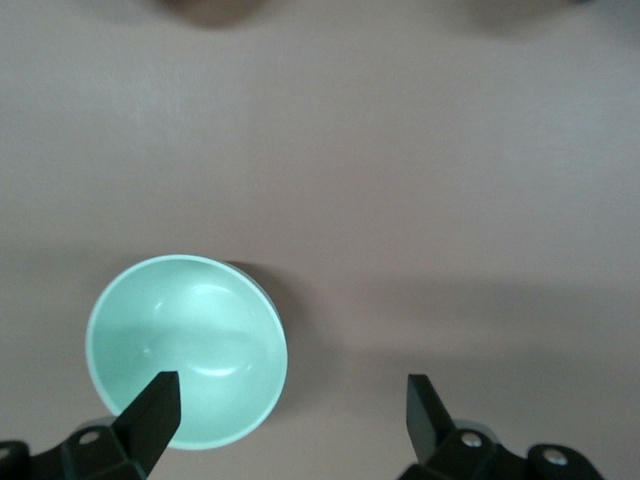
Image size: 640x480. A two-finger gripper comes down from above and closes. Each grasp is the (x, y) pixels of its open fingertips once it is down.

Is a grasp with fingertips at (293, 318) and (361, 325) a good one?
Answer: No

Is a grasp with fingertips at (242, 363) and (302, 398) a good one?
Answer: Yes

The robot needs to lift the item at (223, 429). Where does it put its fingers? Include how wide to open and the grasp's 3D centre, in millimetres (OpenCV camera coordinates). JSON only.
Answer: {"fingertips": [[121, 263], [187, 322]], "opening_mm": 64, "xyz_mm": [-123, 38, 282]}

